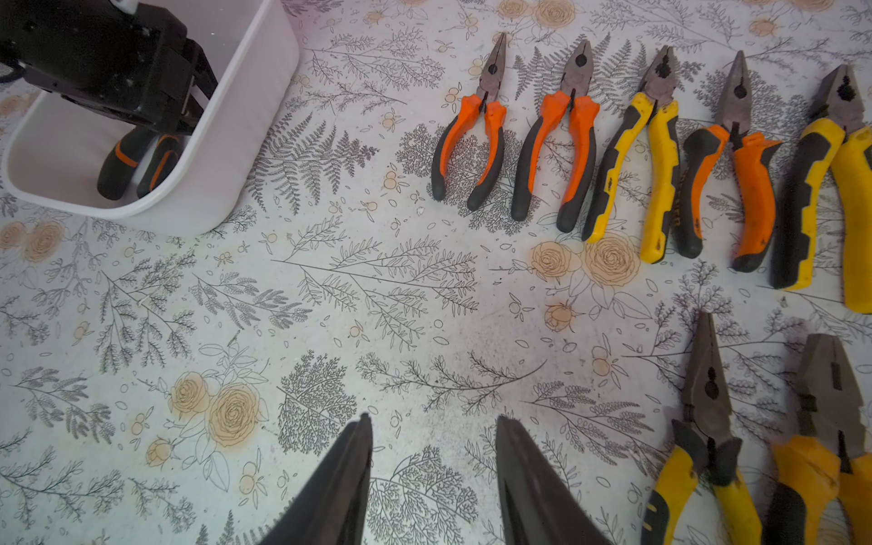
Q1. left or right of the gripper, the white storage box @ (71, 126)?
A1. Compared with the jaws, the white storage box @ (71, 126) is off to the left.

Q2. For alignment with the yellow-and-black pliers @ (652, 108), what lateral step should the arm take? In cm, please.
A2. The lateral move that lines the hand up with the yellow-and-black pliers @ (652, 108) is 16.9 centimeters right.

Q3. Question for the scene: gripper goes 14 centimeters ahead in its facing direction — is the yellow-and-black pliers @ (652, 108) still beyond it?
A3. Yes

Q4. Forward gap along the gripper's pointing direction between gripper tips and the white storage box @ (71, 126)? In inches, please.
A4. The white storage box @ (71, 126) lies ahead of the gripper tips, along the gripper axis, by 8.4 inches.

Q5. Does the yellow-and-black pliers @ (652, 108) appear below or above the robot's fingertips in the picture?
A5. The yellow-and-black pliers @ (652, 108) appears above the robot's fingertips in the picture.

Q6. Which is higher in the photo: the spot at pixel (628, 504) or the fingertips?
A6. The fingertips are higher in the photo.

